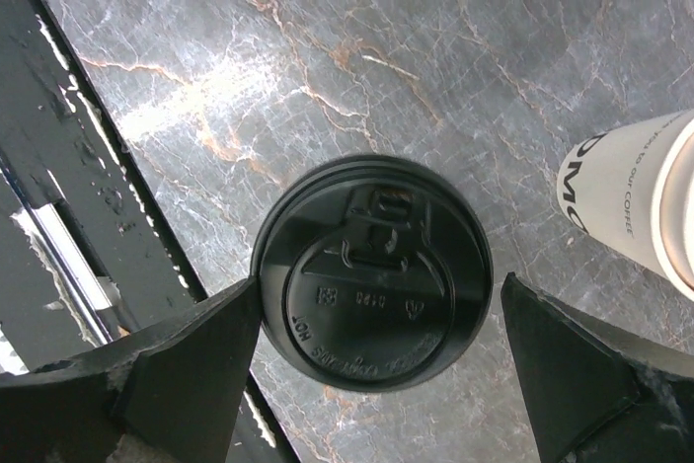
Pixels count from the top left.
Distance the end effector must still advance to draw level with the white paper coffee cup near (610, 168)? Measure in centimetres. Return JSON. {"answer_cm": 7.0}
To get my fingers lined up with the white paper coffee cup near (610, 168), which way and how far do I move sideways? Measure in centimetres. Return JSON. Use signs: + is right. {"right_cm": 10.7}
